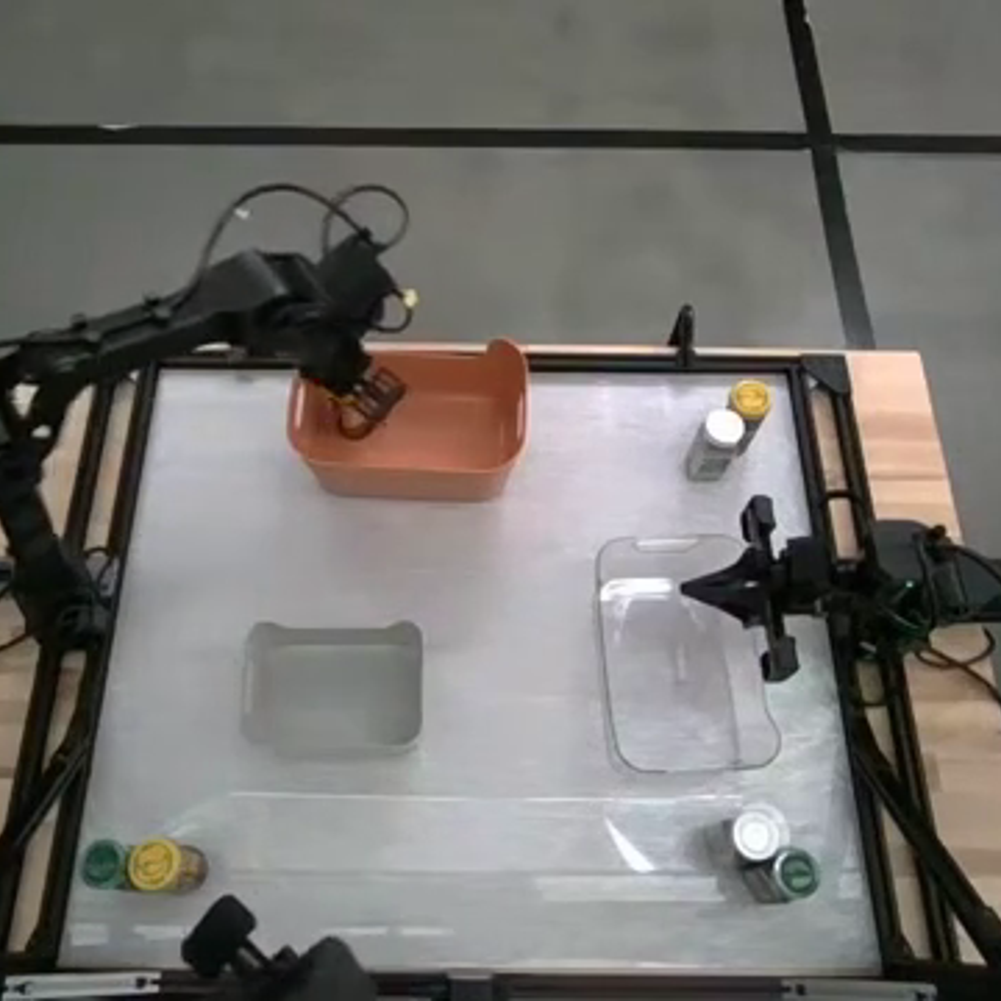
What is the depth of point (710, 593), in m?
0.868
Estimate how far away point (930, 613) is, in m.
0.833
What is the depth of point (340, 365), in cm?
92.3
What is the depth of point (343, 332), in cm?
88.8
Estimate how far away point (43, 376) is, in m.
0.679
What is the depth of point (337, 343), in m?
0.893
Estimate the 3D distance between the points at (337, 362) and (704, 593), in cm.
43.6
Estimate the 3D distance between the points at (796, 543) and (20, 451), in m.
0.670
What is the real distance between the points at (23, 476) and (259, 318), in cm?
23.2
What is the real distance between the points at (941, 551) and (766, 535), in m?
0.162
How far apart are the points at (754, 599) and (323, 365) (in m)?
0.482
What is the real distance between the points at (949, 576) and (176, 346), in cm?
74.6
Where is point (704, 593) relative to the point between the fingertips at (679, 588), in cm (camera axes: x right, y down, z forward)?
2.2, 0.4, -1.2
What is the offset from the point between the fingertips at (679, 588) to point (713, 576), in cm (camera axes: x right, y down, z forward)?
3.1, -1.2, -0.7
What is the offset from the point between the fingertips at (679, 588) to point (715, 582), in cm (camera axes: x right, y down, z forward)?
3.4, -0.6, -0.7
